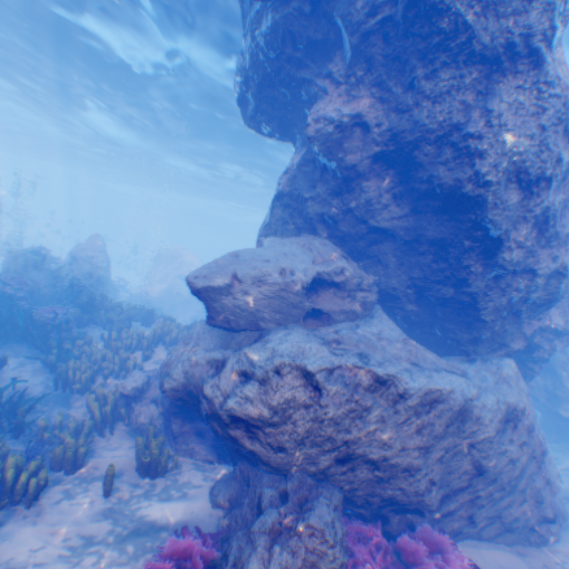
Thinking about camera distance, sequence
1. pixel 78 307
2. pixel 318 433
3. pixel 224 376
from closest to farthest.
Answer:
pixel 318 433, pixel 224 376, pixel 78 307

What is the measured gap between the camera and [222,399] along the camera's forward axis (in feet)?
21.7

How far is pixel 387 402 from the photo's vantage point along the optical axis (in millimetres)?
6596

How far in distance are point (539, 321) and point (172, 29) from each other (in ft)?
52.1

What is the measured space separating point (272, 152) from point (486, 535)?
24196 millimetres

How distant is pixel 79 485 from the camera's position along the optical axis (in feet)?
24.6

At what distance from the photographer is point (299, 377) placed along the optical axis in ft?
21.1

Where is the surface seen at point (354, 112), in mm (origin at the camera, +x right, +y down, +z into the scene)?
(1418, -3479, 8443)

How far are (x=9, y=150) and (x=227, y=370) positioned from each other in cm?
5505

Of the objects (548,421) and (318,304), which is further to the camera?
(548,421)

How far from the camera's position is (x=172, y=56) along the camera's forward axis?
1790 centimetres

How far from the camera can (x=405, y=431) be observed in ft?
21.8

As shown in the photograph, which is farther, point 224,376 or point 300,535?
point 224,376

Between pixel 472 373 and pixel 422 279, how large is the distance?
2287mm

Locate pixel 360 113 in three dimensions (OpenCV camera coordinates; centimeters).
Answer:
(155, -346, 845)

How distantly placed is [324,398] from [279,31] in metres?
7.49

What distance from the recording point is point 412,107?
8.00m

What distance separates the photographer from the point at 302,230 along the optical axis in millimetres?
10442

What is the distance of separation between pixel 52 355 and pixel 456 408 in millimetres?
9977

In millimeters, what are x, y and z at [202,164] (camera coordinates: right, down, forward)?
(-6841, -9992, 34968)

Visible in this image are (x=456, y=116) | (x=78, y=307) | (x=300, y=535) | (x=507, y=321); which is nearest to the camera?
(x=300, y=535)

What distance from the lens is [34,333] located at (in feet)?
39.5

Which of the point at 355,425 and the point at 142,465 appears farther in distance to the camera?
the point at 142,465
